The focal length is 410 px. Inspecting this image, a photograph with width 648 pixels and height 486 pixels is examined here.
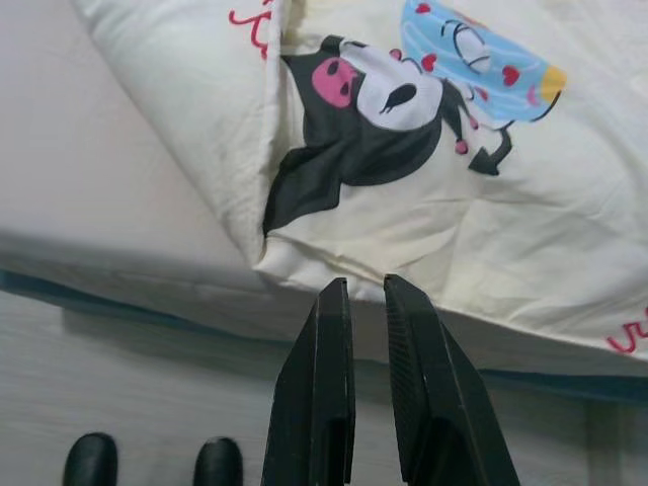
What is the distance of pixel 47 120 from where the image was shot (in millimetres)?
357

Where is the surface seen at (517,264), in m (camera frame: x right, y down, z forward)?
(0.135, 0.021, 0.288)

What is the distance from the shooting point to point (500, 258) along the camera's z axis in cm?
28.8

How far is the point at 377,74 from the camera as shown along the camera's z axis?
31.3 centimetres

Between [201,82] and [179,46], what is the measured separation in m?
0.037

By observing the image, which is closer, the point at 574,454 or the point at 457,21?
the point at 457,21

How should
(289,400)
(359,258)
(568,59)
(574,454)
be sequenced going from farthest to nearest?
(574,454) → (568,59) → (359,258) → (289,400)

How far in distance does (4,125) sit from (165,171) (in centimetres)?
14.6

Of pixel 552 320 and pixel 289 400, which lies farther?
pixel 552 320

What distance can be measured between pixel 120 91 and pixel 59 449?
0.569 meters

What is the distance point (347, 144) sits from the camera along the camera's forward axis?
11.50 inches

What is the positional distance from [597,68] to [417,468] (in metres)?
0.398

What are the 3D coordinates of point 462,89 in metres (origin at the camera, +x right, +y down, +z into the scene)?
(0.104, -0.110, 0.311)

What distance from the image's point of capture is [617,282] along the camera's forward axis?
0.933ft

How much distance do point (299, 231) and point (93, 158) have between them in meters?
0.201

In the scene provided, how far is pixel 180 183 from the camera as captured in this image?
344mm

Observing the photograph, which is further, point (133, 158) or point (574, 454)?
point (574, 454)

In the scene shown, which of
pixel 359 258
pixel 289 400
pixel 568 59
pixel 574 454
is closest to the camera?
pixel 289 400

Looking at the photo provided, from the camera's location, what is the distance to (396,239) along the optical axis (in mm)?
287

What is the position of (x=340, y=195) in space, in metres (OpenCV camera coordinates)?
(0.010, -0.027, 0.286)

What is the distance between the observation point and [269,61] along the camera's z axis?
0.299 metres

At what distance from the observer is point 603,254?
28.4 centimetres
